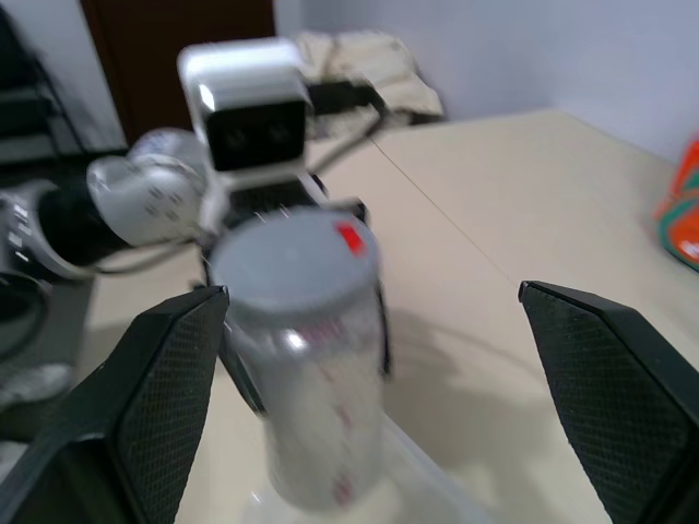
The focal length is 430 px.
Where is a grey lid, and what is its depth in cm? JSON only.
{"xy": [289, 270], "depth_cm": 11.9}
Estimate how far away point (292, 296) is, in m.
0.112
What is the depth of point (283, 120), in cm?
16.9
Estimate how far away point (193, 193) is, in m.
0.261
